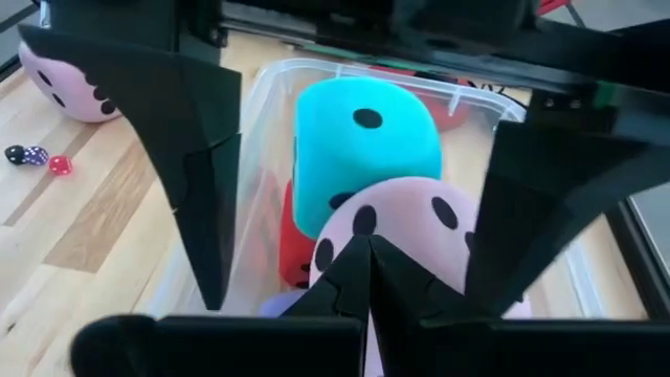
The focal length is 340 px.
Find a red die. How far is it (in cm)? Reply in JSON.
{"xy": [59, 162], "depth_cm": 32.7}
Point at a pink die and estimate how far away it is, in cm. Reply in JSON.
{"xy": [80, 98], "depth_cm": 34.2}
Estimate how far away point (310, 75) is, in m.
0.244
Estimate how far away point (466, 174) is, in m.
0.399
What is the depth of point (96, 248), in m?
0.293
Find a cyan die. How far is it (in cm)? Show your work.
Position in the image: (366, 132)
Edge pixels: (294, 171), (425, 107)
Span in the image = √((425 − 294)² + (171 − 107)²) = 146 px
True span ≈ 8.4 cm
Depth = focal length × true span / span in the image = 340 × 8.4 / 146 = 19.6 cm
